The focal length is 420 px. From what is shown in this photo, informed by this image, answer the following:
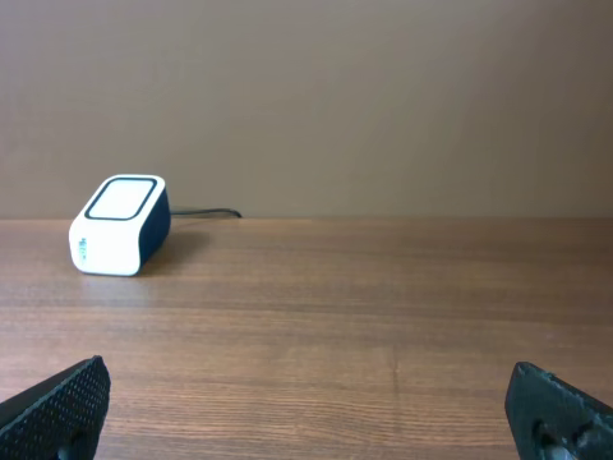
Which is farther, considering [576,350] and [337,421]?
[576,350]

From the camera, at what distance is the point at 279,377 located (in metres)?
0.344

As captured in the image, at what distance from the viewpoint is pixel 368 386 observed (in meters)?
0.334

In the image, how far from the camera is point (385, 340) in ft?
1.258

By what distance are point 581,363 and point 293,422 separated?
25.2 cm

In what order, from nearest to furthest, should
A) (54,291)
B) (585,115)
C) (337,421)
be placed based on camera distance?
(337,421) → (54,291) → (585,115)

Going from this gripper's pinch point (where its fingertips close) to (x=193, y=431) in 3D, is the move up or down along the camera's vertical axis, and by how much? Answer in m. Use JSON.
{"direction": "down", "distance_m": 0.111}

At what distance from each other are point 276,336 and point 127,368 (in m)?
0.133

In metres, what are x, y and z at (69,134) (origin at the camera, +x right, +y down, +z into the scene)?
(-0.346, -0.139, 0.602)

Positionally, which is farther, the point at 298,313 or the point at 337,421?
the point at 298,313

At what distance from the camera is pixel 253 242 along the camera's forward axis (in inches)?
22.36

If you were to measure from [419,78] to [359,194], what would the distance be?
0.181 m

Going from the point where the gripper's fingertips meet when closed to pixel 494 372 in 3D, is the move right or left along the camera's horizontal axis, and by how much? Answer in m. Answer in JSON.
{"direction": "right", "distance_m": 0.158}

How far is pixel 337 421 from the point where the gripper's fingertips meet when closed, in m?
0.235

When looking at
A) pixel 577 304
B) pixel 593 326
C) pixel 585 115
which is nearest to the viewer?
pixel 593 326

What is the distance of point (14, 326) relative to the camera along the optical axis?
41.3cm

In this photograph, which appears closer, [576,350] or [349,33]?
[576,350]

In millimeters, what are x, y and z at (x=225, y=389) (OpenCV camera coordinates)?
(-65, 128, 334)

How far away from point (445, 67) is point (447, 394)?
412 millimetres

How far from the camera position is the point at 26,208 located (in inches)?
25.85

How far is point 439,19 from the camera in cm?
51.7

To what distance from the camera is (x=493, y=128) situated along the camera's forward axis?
0.573 meters

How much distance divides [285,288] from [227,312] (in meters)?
0.071

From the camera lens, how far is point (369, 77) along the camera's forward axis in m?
0.550

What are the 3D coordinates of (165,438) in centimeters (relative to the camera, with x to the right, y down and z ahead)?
(-10.0, 14.8, 29.3)

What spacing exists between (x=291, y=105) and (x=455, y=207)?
0.940ft

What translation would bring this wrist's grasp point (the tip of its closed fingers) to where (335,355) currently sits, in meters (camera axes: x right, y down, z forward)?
(0.025, 0.077, 0.272)
